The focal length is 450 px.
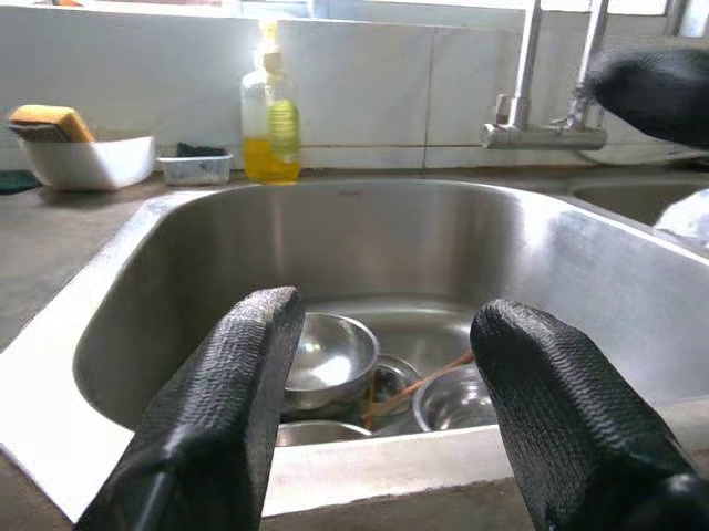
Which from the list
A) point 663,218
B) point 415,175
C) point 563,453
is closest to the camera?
point 563,453

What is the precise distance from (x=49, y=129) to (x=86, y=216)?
10.4cm

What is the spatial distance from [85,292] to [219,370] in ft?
0.82

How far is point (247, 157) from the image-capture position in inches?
21.74

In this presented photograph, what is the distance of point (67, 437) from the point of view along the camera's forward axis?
15.8cm

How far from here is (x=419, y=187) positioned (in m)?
0.60

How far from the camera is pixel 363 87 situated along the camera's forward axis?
1.971 ft

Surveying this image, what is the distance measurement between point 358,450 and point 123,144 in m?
0.45

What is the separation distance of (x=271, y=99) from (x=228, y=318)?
0.50 metres

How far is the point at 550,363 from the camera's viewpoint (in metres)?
0.07

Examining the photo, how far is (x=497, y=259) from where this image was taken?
1.894 feet

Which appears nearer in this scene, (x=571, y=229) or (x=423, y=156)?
(x=571, y=229)

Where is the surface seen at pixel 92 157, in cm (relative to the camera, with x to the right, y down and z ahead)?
(-27.8, -11.0, 46.4)

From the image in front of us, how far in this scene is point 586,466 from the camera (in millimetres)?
60

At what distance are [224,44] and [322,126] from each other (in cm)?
15.5

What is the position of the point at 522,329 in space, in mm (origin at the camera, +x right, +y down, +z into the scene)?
(30, 12, 84)

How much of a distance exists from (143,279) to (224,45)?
34.8cm

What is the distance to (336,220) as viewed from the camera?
0.59 meters

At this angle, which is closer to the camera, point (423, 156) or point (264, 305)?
point (264, 305)

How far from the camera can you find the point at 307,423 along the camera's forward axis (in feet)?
1.38

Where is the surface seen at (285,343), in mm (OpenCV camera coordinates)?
(-14, 15, 86)

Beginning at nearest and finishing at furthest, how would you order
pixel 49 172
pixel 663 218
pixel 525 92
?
1. pixel 663 218
2. pixel 49 172
3. pixel 525 92

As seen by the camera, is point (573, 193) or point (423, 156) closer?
point (573, 193)
